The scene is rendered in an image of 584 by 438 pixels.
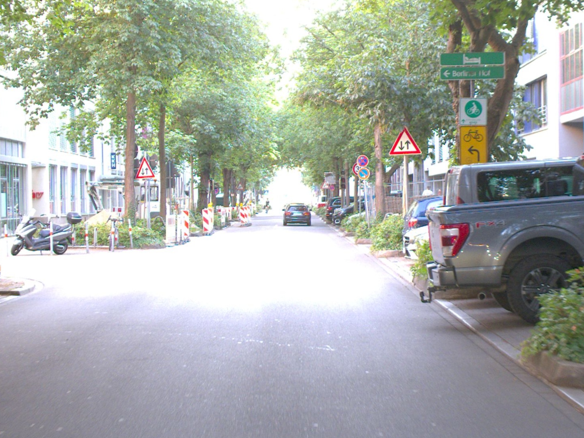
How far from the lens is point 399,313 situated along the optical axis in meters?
18.4

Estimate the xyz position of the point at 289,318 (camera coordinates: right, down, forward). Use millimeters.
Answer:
(-36, 1249, 17480)

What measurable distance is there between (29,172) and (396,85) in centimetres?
2831

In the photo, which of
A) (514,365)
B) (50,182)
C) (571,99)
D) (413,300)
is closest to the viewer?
(514,365)

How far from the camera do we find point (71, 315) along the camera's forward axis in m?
18.5

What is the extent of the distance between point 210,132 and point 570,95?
3030 centimetres

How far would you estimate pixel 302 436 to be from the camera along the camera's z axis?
8970mm

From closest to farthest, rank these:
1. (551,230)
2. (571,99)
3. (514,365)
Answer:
(514,365), (551,230), (571,99)

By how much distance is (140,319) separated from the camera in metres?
17.5

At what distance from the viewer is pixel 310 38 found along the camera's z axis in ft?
157

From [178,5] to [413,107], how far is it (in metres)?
12.0

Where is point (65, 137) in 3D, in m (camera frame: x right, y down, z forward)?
(-10.77, -3.83, 65.94)

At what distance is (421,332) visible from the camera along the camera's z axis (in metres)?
16.0

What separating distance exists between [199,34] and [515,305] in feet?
88.7

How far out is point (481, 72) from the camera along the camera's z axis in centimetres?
2112

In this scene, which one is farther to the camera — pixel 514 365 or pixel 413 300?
pixel 413 300

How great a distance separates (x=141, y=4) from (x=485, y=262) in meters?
27.7

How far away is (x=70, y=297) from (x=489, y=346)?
896cm

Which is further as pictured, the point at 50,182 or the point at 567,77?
the point at 50,182

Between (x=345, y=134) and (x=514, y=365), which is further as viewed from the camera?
(x=345, y=134)

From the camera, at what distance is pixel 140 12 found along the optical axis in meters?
41.8

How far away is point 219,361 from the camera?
1306cm

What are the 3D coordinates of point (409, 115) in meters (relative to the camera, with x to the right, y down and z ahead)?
(2.96, -2.60, 34.92)
